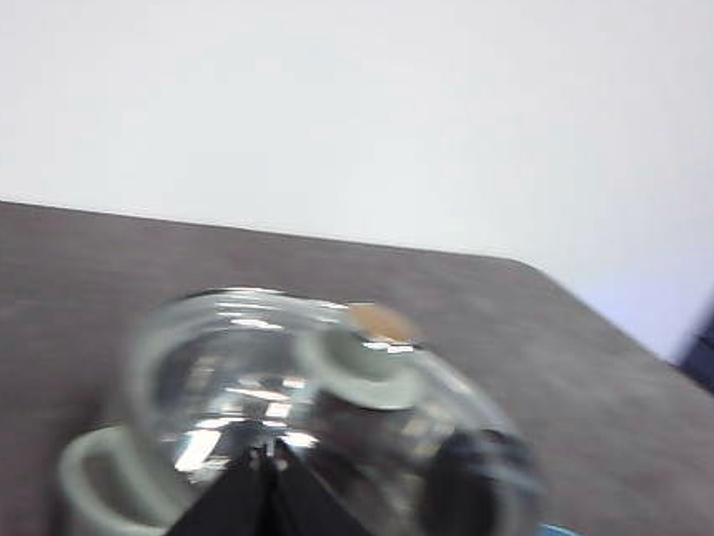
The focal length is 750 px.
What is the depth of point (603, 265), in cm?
135.4
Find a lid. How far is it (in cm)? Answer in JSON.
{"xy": [233, 370], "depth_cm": 47.3}
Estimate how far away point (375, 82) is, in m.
0.933
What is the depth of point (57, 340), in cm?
61.4
